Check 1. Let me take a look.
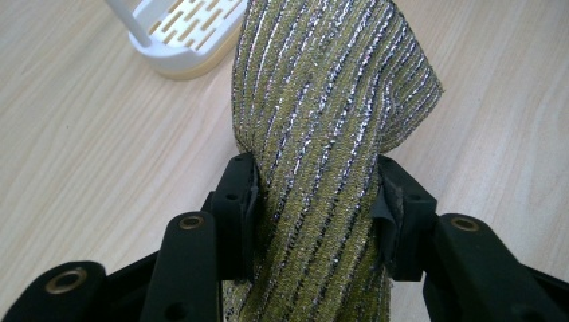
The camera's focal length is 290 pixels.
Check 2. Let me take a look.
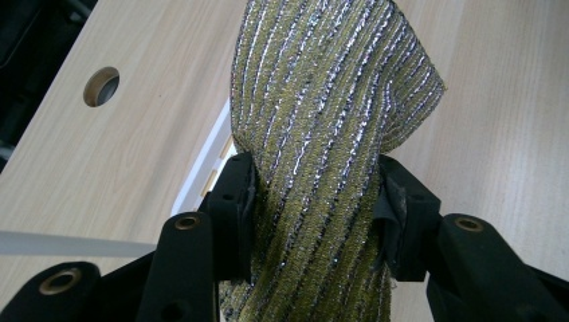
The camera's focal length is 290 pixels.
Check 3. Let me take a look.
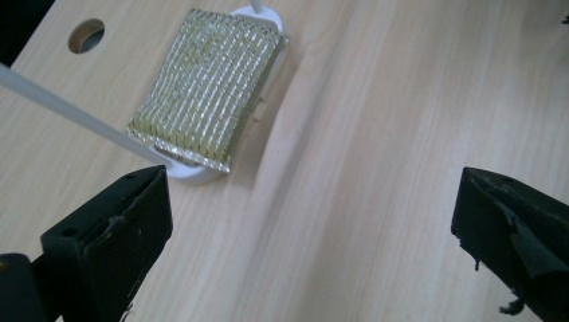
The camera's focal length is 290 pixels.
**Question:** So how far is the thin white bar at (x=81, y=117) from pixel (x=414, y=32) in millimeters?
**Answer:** 249 mm

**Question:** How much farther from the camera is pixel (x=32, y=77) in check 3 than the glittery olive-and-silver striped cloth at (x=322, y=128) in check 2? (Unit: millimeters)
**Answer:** 245 mm

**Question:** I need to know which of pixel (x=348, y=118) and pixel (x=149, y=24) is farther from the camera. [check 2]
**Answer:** Pixel (x=149, y=24)

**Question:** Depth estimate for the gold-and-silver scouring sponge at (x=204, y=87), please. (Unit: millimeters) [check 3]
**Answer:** 228 mm

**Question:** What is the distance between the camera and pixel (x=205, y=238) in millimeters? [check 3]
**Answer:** 229 mm

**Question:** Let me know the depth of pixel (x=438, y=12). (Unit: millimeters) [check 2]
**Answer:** 218 mm

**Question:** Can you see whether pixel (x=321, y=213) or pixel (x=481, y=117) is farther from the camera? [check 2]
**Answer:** Pixel (x=481, y=117)

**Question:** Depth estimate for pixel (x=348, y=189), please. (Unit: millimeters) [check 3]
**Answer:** 217 mm

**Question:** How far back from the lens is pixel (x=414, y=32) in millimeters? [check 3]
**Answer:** 245 mm

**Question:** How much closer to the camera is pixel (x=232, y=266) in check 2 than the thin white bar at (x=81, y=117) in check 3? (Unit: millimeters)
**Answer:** 70 mm

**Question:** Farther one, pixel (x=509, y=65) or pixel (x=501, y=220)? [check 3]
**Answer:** Pixel (x=509, y=65)

